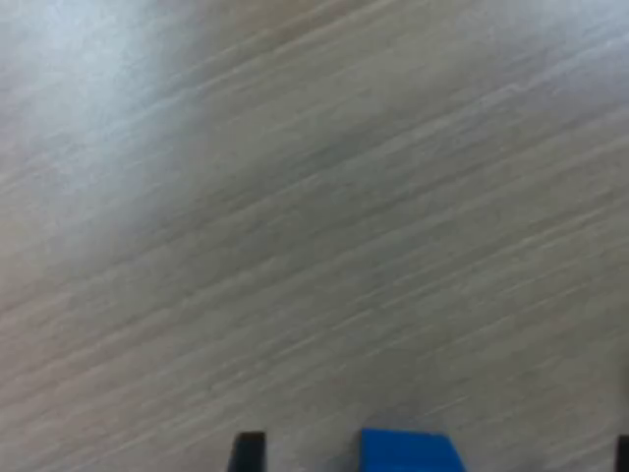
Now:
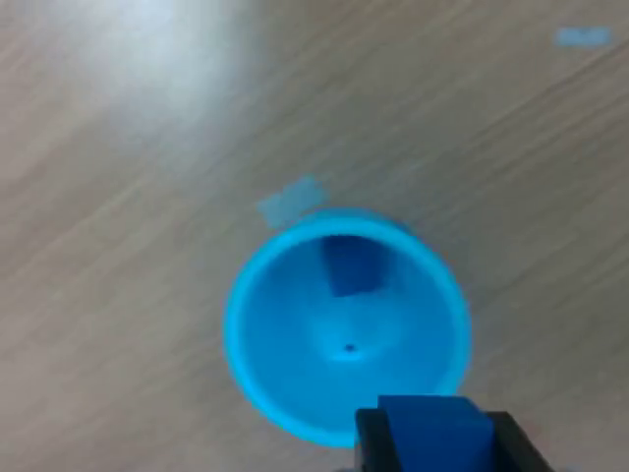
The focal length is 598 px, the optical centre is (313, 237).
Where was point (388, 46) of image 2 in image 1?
[91, 444]
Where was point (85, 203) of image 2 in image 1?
out of view
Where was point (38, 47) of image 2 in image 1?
out of view
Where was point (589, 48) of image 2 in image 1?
out of view
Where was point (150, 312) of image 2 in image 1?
out of view
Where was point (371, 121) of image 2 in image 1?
out of view
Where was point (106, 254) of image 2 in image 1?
out of view
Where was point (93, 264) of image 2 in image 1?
out of view
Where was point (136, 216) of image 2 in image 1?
out of view
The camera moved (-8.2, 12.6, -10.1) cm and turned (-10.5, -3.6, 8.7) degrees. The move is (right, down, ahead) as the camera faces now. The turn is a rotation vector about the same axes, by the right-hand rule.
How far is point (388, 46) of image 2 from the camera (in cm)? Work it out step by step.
Same point in image 1: (91, 444)
Lens distortion: small
With the camera's turn undone = (91, 444) rotated by (10.5, 3.6, -8.7) degrees = (166, 351)
Shift in y = 351 − 46 = 305 px
Pixels from centre = 351 − 237 = 114 px
Depth = (focal length × move down − pixels from centre × move ahead) / shift = (598 × 12.6 − 114 × (-10.1)) / 305 = (7534.8 − (-1151.4)) / 305 = 8686.2 / 305 = 28.5 cm
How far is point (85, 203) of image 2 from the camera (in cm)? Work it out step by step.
Same point in image 1: out of view, so can't triangulate
Depth by eye ≈ 31.5 cm
